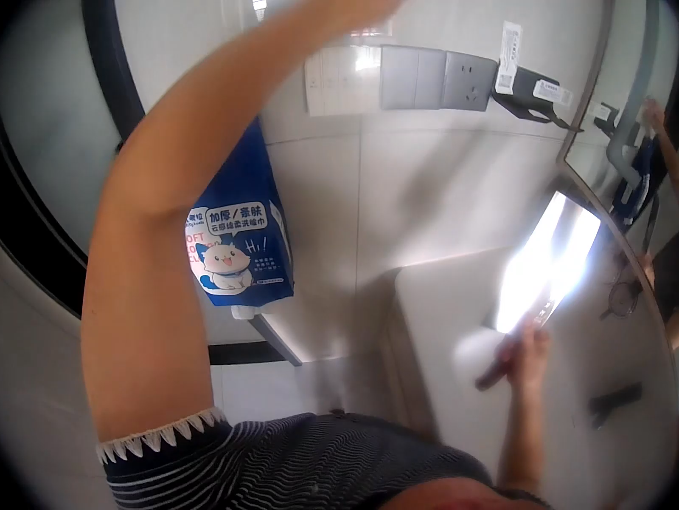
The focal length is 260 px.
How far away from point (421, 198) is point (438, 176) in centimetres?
5.4

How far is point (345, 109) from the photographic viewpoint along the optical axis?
0.918 ft

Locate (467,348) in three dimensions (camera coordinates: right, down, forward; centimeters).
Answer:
(26.7, 19.9, 47.9)

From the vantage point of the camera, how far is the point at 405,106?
0.279 m

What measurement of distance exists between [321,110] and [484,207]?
397mm

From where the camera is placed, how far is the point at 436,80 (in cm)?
25.5

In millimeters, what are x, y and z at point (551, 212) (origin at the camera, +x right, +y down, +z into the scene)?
(457, -87, 422)

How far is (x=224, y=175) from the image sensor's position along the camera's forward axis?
290 millimetres

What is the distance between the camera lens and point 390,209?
46.1cm

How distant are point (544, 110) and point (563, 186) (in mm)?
308

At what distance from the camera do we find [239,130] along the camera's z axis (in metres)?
0.168

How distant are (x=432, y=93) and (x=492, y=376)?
39.7 centimetres

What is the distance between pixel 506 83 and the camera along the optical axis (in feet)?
0.859

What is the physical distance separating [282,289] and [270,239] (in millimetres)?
106

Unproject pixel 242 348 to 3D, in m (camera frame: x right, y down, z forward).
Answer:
(-0.518, 0.498, 1.265)

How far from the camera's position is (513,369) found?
279 mm

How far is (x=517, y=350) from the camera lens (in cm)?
27.6

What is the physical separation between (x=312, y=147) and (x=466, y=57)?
249 millimetres
